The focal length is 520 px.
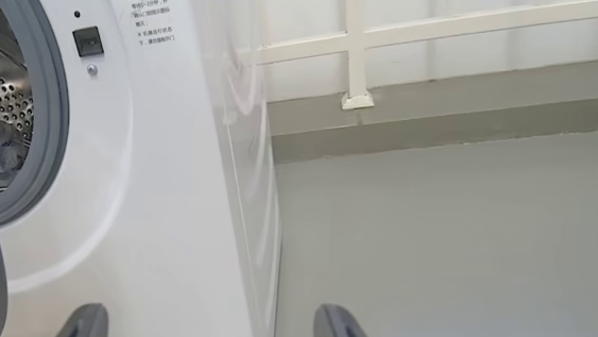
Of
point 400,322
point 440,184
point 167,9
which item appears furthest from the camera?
point 440,184

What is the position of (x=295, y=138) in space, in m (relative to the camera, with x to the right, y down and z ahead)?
(-0.009, -0.066, 1.219)

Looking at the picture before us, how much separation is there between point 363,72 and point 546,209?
47.8 centimetres

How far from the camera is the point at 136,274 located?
492 mm

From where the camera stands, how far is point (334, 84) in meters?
1.314

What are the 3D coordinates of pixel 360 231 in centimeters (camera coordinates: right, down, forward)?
(10.9, 11.4, 96.7)

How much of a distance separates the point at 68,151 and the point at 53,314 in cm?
19.1

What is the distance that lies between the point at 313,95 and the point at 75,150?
3.009ft

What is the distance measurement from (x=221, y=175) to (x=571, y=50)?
1193 millimetres

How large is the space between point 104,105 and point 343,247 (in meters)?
0.583

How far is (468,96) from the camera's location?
1.324m

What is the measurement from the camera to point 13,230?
0.489 meters

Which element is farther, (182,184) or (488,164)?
(488,164)

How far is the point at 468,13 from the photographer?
1.249 metres

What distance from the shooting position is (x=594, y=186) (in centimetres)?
102.8

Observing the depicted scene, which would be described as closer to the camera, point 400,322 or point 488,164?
point 400,322

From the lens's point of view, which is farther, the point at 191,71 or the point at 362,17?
the point at 362,17

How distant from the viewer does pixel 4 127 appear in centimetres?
46.1

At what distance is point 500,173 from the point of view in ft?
3.690

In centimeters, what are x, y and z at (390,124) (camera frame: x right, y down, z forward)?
(19.9, -9.4, 124.7)

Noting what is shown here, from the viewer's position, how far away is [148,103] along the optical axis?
41.8cm

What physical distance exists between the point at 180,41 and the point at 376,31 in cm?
88.4

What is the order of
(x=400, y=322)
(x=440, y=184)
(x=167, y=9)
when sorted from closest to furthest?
(x=167, y=9) → (x=400, y=322) → (x=440, y=184)
